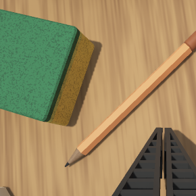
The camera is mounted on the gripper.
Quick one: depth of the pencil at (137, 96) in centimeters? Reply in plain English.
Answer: The camera is 17.7 centimeters from the pencil at (137, 96).
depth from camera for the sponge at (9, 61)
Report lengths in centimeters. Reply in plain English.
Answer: Somewhere near 18.9 centimeters.
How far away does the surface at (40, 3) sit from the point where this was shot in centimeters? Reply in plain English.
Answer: Around 22.7 centimeters.
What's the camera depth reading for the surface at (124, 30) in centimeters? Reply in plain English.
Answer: Somewhere near 19.8 centimeters.
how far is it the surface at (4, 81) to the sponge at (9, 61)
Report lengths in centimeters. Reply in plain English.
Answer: Straight line: 1.2 centimeters.
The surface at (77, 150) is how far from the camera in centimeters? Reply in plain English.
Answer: Somewhere near 18.5 centimeters.
